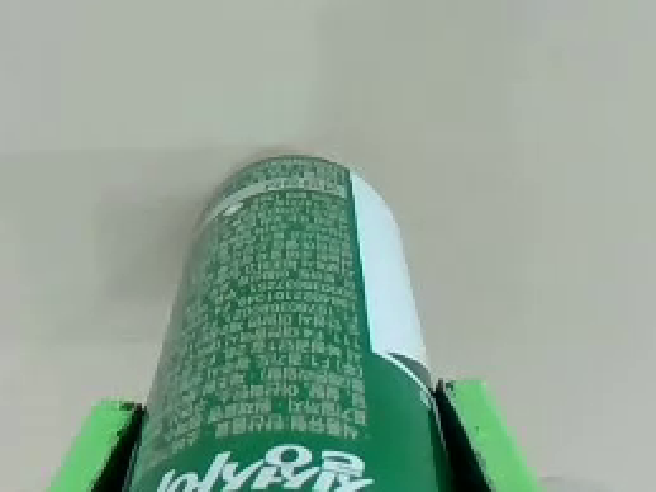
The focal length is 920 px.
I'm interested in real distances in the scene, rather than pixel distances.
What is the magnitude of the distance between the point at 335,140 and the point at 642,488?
0.152 m

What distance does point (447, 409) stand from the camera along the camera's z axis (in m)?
0.126

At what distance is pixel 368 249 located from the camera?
0.161 metres

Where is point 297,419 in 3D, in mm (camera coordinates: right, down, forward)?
(-3, 20, 107)

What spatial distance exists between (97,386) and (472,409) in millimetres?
148

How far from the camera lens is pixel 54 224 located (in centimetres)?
22.5

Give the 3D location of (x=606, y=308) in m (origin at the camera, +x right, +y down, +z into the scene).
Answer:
(0.077, 0.018, 0.247)

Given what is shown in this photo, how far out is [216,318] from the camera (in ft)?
0.441

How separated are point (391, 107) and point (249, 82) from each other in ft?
0.113

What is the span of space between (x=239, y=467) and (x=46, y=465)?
0.177m

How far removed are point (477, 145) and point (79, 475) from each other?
0.142m

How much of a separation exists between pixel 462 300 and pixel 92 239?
9.7 cm

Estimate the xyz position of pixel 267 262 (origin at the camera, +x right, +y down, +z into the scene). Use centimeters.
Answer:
(-1.0, 0.3, 14.7)

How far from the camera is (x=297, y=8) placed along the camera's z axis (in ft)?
0.681

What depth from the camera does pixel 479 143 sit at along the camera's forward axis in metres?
0.225

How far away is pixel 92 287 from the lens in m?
0.233

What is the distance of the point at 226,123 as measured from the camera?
0.713ft

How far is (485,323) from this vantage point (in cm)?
24.6
